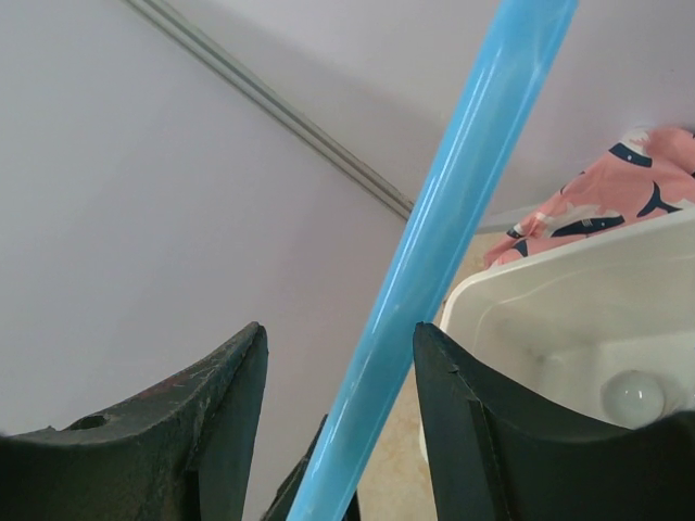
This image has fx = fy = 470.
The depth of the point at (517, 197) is 0.788 metres.
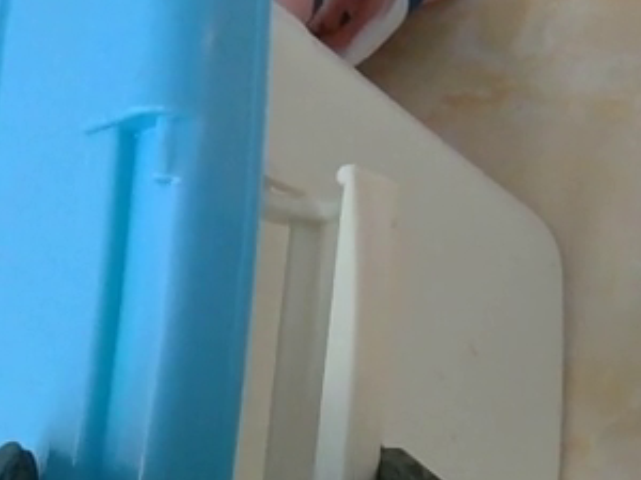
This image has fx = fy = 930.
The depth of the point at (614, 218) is 0.288 metres.
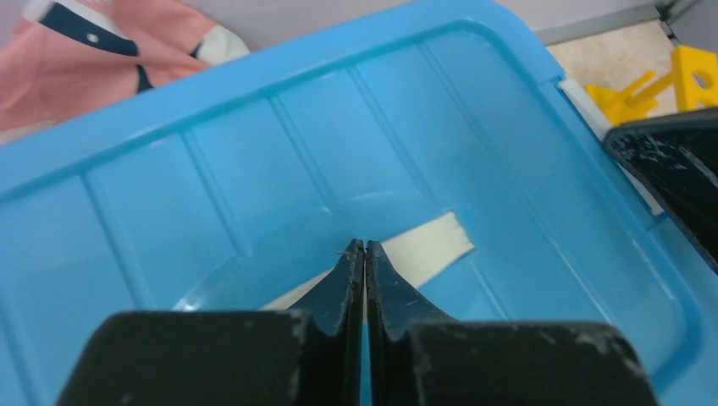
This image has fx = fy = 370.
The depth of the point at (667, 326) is 0.161 metres.
